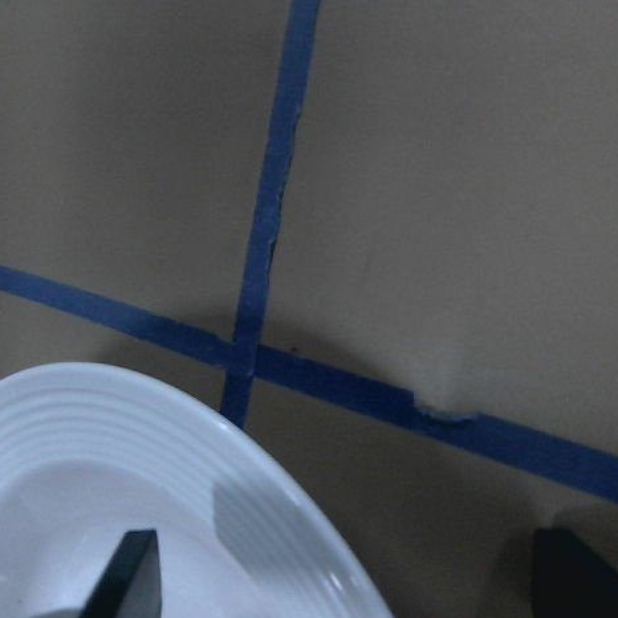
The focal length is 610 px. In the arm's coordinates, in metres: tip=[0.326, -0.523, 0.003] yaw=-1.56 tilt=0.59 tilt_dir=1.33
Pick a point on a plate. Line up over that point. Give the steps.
Plate: at (69, 456)
Spot straight below the gripper: (343, 544)
Gap right in the image: about -0.082 m
Gap up in the image: about 0.019 m
Image right, in the arm's axes = (cos(yaw), sin(yaw)) = (cos(-1.56), sin(-1.56)) = (0.011, -1.000)
Image up, in the arm's axes = (-sin(yaw), cos(yaw)) = (1.000, 0.011)
Move = gap right * image right + gap up * image up = -0.082 * (0.011, -1.000) + 0.019 * (1.000, 0.011) = (0.018, 0.082) m
Goal = tip + move = (0.326, -0.523) + (0.018, 0.082) = (0.344, -0.441) m
Distance to move = sqrt(0.018^2 + 0.082^2) = 0.084 m
Lined up to begin with (within 0.02 m)? 0.084 >= 0.02, so no
